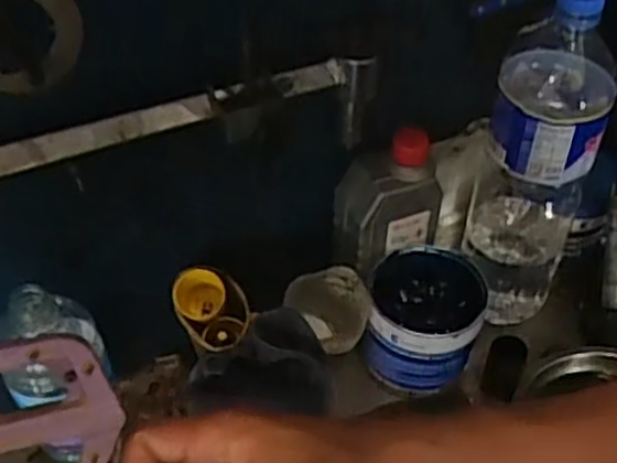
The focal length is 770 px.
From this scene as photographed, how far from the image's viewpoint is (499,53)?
66.4cm

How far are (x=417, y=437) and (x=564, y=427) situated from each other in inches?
3.35

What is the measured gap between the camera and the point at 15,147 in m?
0.508

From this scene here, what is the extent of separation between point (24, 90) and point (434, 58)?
1.065 feet

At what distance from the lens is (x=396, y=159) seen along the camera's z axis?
641mm

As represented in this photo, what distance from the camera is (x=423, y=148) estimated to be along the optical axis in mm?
647

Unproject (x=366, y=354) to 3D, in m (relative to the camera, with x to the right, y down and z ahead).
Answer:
(0.051, 0.108, 0.665)

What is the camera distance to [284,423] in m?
0.385

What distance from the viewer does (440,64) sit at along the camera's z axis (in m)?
0.669

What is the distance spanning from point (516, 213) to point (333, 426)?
41.3 cm

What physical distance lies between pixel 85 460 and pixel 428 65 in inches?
17.33

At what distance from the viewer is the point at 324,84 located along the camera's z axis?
0.589 m

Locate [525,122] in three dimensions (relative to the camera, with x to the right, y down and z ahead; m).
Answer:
(0.159, -0.078, 0.572)

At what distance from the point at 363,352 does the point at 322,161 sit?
16.6 centimetres

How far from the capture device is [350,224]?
0.678 metres

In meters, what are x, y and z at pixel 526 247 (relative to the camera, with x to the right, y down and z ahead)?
(0.209, 0.016, 0.733)

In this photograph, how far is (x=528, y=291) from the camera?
0.725m
